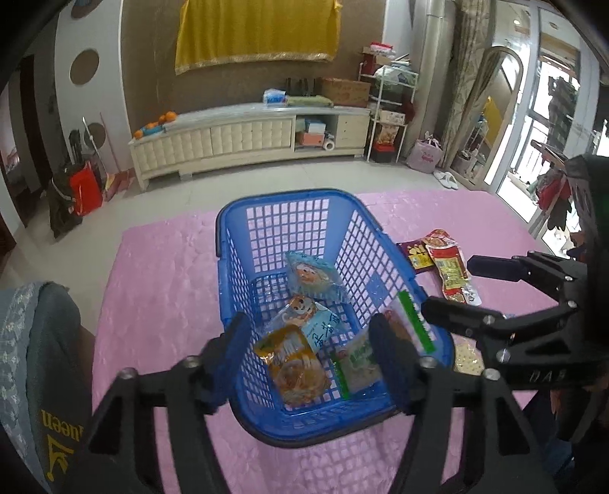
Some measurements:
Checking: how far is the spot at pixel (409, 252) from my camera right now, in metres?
0.39 m
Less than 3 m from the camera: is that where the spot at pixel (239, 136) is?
yep
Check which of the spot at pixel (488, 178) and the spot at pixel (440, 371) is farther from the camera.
the spot at pixel (488, 178)
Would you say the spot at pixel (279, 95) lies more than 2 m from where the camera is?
nope
